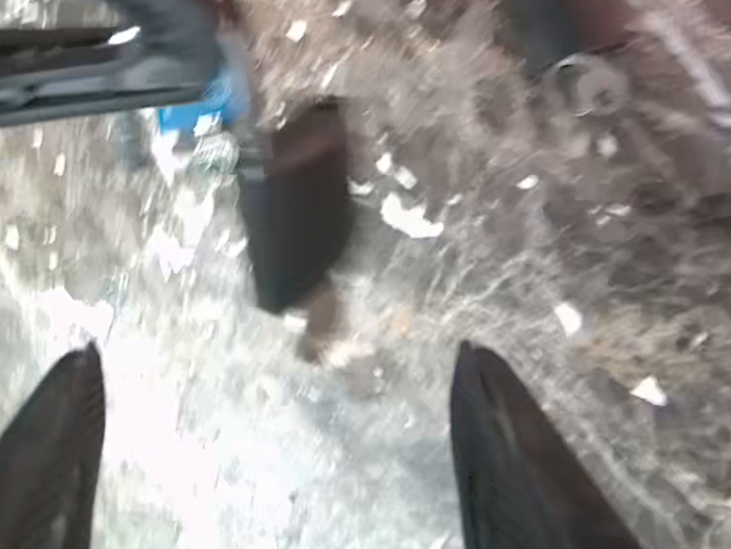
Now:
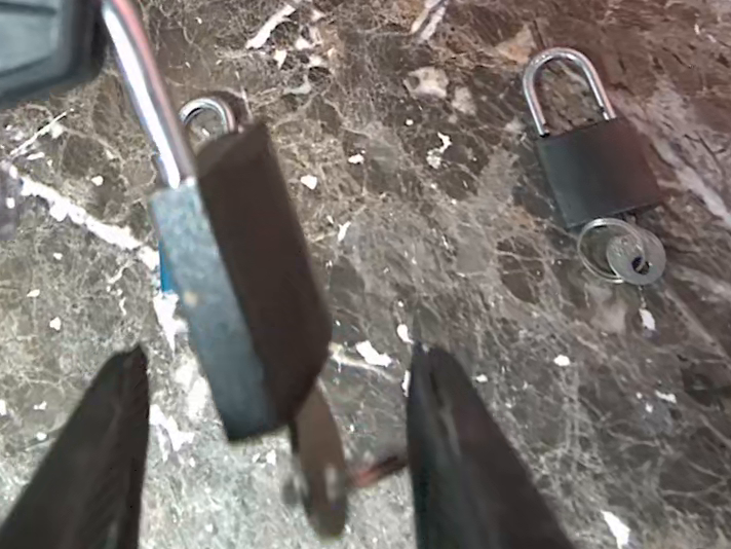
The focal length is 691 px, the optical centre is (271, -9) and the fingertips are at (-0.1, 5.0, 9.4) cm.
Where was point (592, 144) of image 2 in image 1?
out of view
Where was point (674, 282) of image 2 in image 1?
[633, 112]
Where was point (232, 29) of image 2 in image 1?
out of view
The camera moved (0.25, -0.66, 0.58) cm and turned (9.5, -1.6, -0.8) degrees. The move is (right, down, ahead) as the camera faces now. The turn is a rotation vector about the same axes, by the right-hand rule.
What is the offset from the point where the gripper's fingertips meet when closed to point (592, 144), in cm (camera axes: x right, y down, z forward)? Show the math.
Same point in image 1: out of view, so can't triangulate
Depth ≈ 23.2 cm
Right of the camera ≈ 10.8 cm
Down from the camera ≈ 4.8 cm
Offset = (right, down, depth) − fingertips = (10.8, 4.8, 23.2) − (-0.1, 5.0, 9.4) = (10.9, -0.2, 13.8) cm
Between the fingers? no
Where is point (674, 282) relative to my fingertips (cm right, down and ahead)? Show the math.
Same point in image 1: (633, 112)
Lens distortion: small, but non-square pixels can throw off triangulation
Depth ≈ 21.8 cm
Right of the camera ≈ 12.7 cm
Down from the camera ≈ 8.6 cm
Offset = (right, down, depth) − fingertips = (12.7, 8.6, 21.8) − (-0.1, 5.0, 9.4) = (12.8, 3.6, 12.4) cm
Between the fingers? no
